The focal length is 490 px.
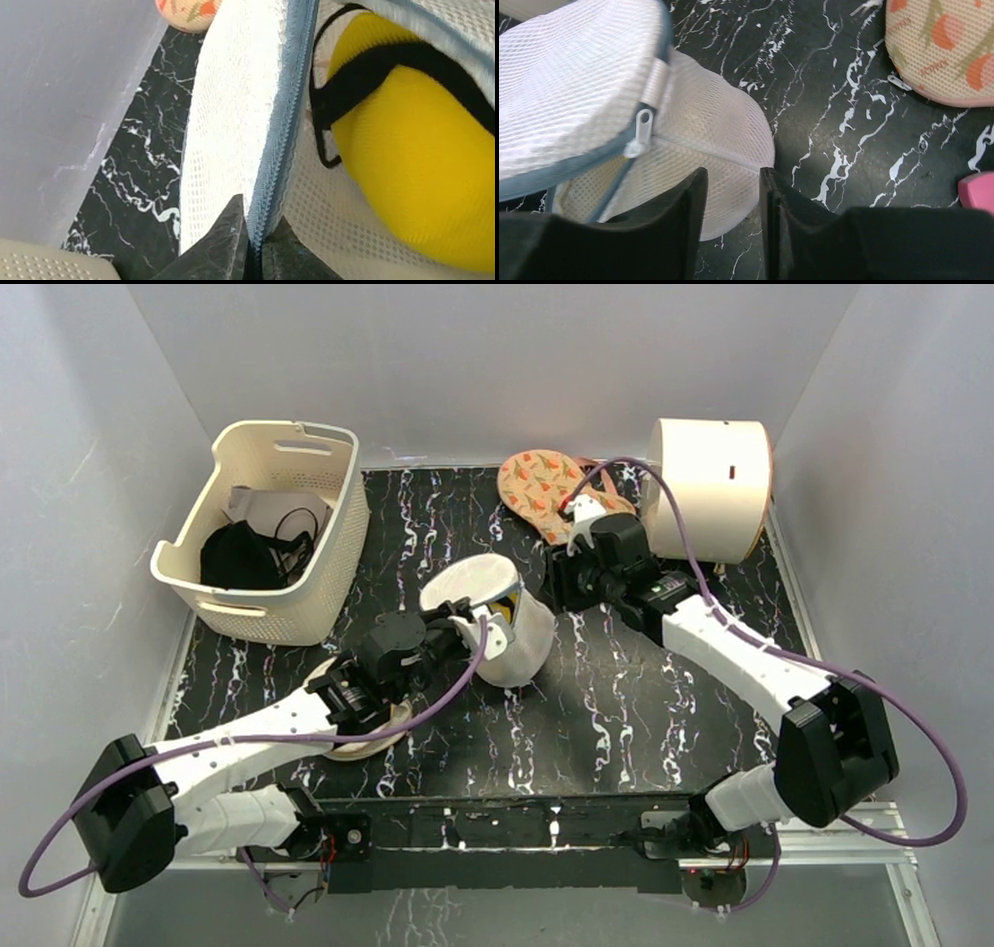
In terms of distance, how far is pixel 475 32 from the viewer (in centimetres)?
15.0

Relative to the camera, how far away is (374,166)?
0.678 feet

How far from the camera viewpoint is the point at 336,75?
200 mm

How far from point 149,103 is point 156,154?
73mm

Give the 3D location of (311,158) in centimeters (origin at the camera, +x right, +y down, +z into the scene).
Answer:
(2.7, 0.8, 20.1)

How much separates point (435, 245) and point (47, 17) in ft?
1.689

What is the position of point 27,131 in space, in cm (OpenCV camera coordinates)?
(-26.7, -1.1, 60.3)

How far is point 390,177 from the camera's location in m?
0.202

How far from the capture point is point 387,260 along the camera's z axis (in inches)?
8.08

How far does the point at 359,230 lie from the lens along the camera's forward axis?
0.205 metres

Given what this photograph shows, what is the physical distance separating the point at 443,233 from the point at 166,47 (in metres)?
0.474

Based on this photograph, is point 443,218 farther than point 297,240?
Yes

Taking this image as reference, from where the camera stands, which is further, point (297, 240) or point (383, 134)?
point (383, 134)

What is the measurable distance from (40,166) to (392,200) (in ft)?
1.749

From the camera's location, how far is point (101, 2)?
594 millimetres

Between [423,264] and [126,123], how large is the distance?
476mm

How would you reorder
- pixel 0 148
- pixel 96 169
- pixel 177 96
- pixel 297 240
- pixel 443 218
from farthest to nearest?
1. pixel 96 169
2. pixel 0 148
3. pixel 177 96
4. pixel 443 218
5. pixel 297 240

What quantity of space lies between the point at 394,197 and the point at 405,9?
0.085m

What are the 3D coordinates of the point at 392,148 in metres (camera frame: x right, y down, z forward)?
(0.060, 0.003, 0.200)

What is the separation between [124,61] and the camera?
2.077 feet

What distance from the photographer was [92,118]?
25.19 inches

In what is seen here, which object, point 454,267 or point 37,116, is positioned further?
point 37,116

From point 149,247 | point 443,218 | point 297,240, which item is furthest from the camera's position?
point 149,247
